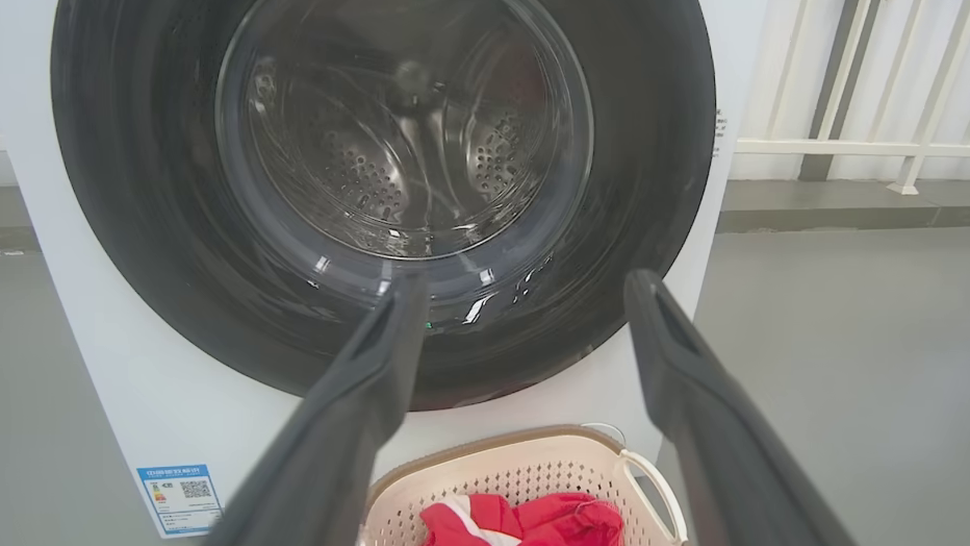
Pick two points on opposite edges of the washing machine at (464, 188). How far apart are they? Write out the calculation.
Real size ~ 57.1 cm
Edge pixels: (22, 188), (723, 188)
Size in pixels = 723 - 22 = 701 px
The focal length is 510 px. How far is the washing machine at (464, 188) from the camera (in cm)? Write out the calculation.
Distance = focal length * real size / size in pixels = 510 * 57.1 / 701 = 41.5 cm
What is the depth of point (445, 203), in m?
0.473
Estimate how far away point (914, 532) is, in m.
0.595
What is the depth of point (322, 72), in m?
0.401
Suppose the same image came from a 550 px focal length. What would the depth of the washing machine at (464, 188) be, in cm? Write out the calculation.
Distance = focal length * real size / size in pixels = 550 * 57.1 / 701 = 44.8 cm
